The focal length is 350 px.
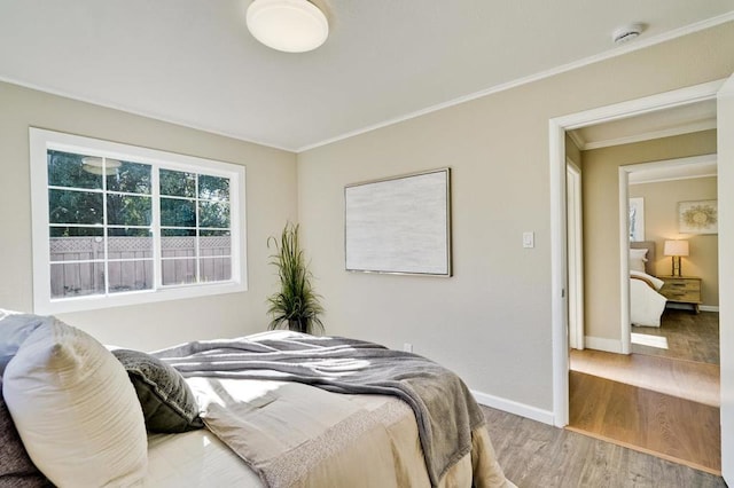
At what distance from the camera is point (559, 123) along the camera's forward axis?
2439 millimetres

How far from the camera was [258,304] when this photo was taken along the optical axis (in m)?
3.98

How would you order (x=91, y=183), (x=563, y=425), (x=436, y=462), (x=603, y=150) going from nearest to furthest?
(x=436, y=462)
(x=563, y=425)
(x=91, y=183)
(x=603, y=150)

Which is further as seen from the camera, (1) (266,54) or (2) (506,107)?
(2) (506,107)

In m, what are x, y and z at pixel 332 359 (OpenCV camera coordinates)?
(-0.20, 0.65, 1.98)

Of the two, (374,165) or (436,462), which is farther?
(374,165)

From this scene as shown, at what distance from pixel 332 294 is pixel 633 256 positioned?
18.8 ft

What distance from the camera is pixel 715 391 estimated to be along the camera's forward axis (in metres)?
2.97

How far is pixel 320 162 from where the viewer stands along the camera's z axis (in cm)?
412

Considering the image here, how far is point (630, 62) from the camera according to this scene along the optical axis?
2.18 meters

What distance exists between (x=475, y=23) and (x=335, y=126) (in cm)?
188

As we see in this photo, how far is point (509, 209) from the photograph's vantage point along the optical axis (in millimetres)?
2680

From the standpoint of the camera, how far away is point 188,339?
3.40m

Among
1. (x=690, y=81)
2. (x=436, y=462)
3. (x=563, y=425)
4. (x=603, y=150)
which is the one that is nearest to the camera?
(x=436, y=462)

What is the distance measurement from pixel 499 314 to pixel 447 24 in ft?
6.58

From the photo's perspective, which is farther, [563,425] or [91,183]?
[91,183]

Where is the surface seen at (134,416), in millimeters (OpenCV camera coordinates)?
(-670, 498, 1020)

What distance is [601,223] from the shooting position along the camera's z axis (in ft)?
13.8

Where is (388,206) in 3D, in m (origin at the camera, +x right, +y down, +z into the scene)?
(0.21, -0.36, 3.42)

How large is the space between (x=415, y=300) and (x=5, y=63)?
338cm

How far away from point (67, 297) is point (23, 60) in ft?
5.53

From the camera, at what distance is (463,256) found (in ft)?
9.58

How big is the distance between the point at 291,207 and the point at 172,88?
6.32 ft
